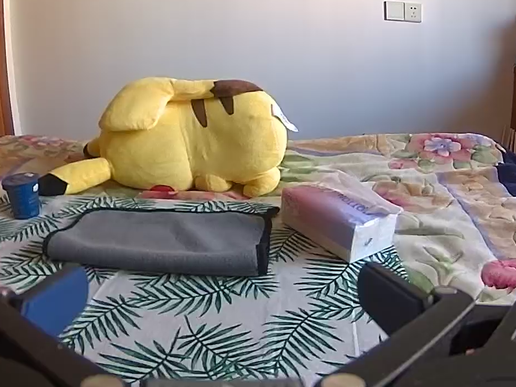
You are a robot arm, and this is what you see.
Prompt: Which of the yellow plush toy or the grey towel is the shorter distance from the camera? Format: JSON
Response: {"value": "grey towel"}

Prompt: Confirm or deny: the tissue box is wider than 5.5 cm. Format: JSON
Response: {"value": true}

Prompt: Say the depth of the blue cup. Use centimeters. Format: JSON
Response: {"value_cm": 61.5}

Prompt: Estimate depth: the tissue box. Use centimeters. Format: JSON
Response: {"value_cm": 51.5}

